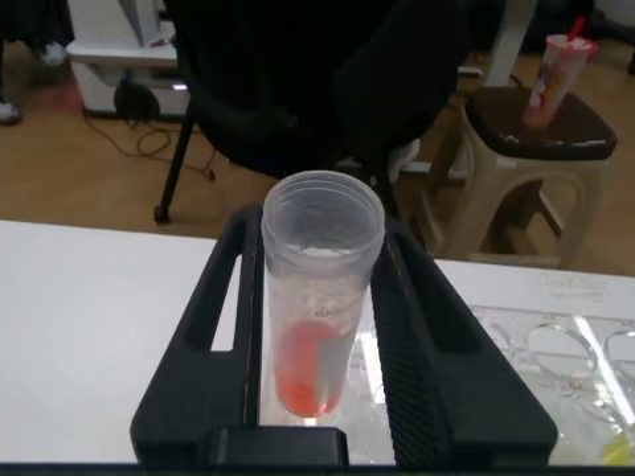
Prompt: what depth is pixel (607, 21) at
Use meters.
Response: That's 2.48 m.

Prompt: what depth is pixel (442, 123) at
Use meters.
Response: That's 1.94 m.

Prompt: what depth is pixel (585, 208) at
Use meters.
Response: That's 1.06 m.

Prompt: what depth is pixel (54, 208) at
Use meters.
Response: That's 1.40 m.

Prompt: what depth is pixel (80, 356) at
Use meters.
Response: That's 0.26 m.

Prompt: what depth is pixel (11, 351) at
Use meters.
Response: That's 0.26 m.

Prompt: Find the depth of pixel (241, 130). Use meters.
Response: 0.86 m.

